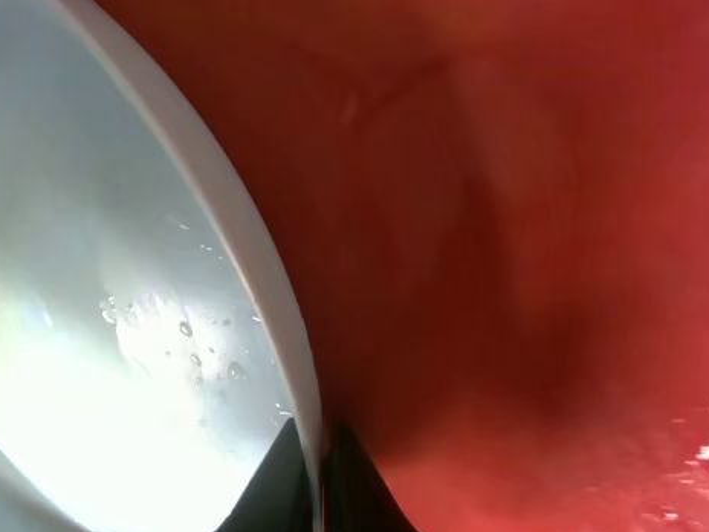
Prompt: Which has more distance from the camera: pixel x=388, y=31 or pixel x=405, y=502?
(A) pixel x=405, y=502 (B) pixel x=388, y=31
Response: A

Prompt: Which has more distance from the camera: pixel x=100, y=337 or pixel x=263, y=309?
(A) pixel x=263, y=309 (B) pixel x=100, y=337
Response: B

Prompt: Which has more distance from the camera: pixel x=40, y=456 or pixel x=303, y=216?
(A) pixel x=40, y=456 (B) pixel x=303, y=216
Response: A

Prompt: Pixel x=100, y=337 to pixel x=388, y=31, how far?
(A) 42.9 centimetres (B) 91.2 centimetres (C) 20.1 centimetres (D) 9.5 centimetres
Response: D

Prompt: camera to pixel x=283, y=77 distance pls
(A) 7.9 centimetres (B) 3.7 centimetres (C) 2.6 centimetres (D) 5.4 centimetres
Response: A

Prompt: What is the Euclidean distance between pixel x=263, y=309 and pixel x=40, y=456?
(A) 20.7 centimetres (B) 10.8 centimetres
Response: B

Prompt: How far from pixel x=405, y=502 is pixel x=283, y=77?
(A) 8.5 centimetres (B) 2.4 centimetres (C) 4.5 centimetres
Response: A

